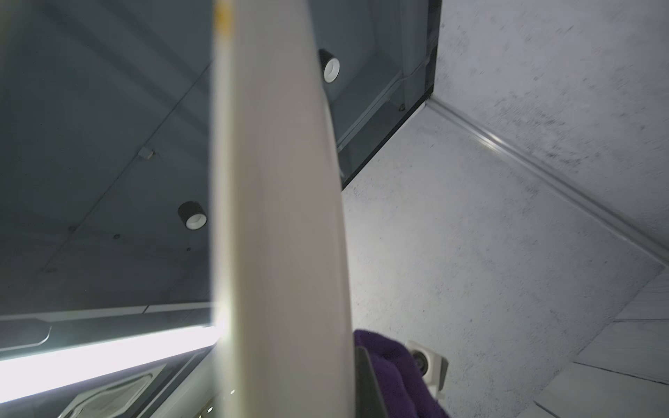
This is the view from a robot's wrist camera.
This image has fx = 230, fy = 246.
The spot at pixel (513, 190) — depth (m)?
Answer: 0.617
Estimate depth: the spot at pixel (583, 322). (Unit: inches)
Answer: 20.8
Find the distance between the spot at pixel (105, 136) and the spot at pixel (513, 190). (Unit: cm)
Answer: 203.7
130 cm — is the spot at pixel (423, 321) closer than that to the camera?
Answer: Yes.
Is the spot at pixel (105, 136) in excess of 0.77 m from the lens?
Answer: Yes.
